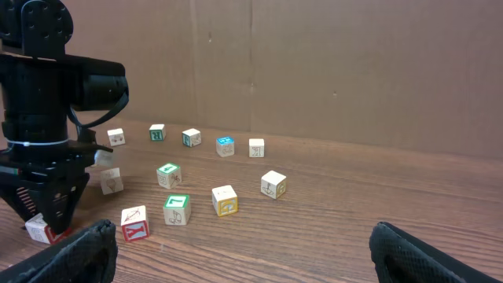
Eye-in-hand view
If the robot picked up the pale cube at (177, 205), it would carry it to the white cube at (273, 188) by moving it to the right in the frame.
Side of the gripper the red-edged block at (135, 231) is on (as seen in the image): left
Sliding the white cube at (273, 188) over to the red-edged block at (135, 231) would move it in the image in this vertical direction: down.
